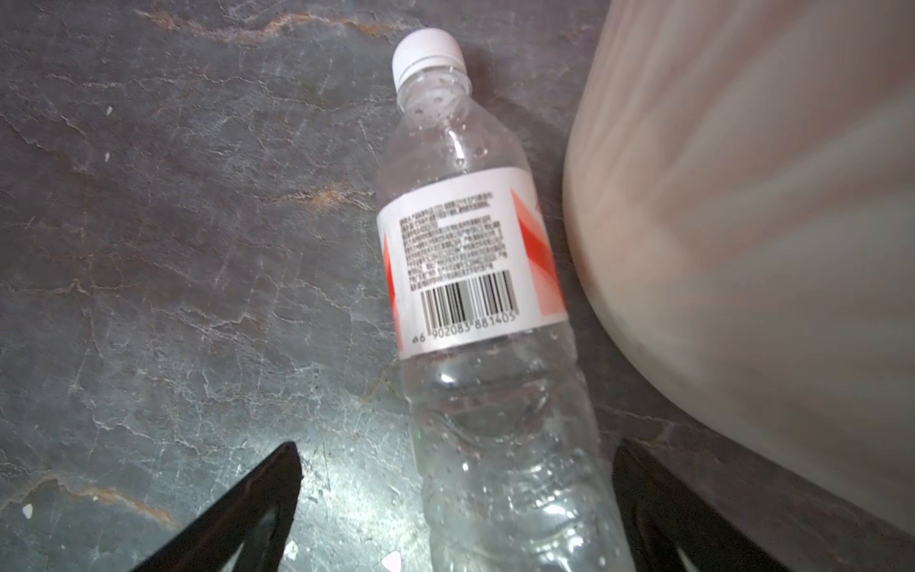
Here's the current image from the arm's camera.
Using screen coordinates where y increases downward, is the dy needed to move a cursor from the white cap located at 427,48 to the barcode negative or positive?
positive
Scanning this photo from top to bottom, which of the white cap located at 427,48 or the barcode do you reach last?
the barcode
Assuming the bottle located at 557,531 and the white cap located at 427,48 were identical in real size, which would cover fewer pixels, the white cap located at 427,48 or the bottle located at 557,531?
the white cap
